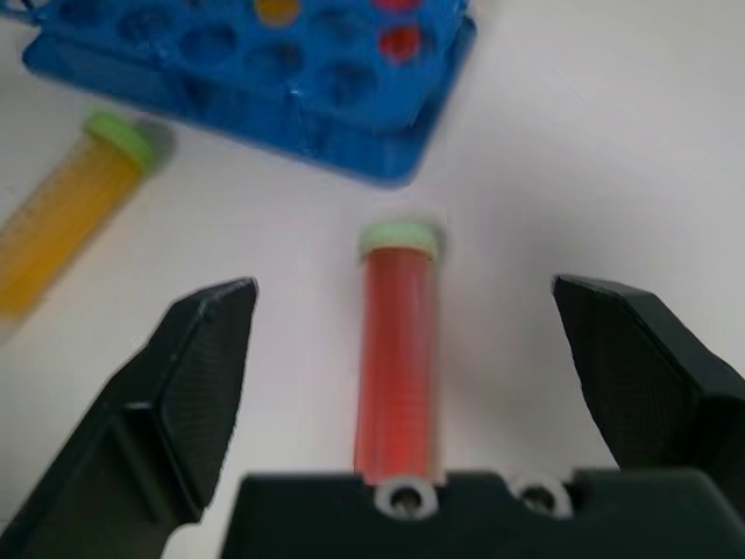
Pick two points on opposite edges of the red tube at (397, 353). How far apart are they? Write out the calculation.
Physical size ~ 2.6 cm
Edges: (364, 353), (430, 354)
Apparent size = sqrt((430 - 364)**2 + (354 - 353)**2) = 66 px
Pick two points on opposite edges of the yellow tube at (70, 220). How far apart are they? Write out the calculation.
Physical size ~ 3.3 cm
Edges: (35, 190), (90, 238)
Apparent size = sqrt((90 - 35)**2 + (238 - 190)**2) = 73 px
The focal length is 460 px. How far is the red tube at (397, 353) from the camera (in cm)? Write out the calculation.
Distance from the camera = focal length * physical size / apparent size = 460 * 2.6 / 66 = 18.1 cm
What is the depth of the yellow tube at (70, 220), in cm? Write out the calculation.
Distance from the camera = focal length * physical size / apparent size = 460 * 3.3 / 73 = 20.8 cm
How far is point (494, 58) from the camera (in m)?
0.265
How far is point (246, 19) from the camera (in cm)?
22.0
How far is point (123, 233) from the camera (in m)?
0.219
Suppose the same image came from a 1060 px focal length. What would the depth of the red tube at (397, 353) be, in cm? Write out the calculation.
Distance from the camera = focal length * physical size / apparent size = 1060 * 2.6 / 66 = 41.8 cm
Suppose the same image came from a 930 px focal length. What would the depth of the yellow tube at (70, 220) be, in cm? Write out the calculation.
Distance from the camera = focal length * physical size / apparent size = 930 * 3.3 / 73 = 42.0 cm
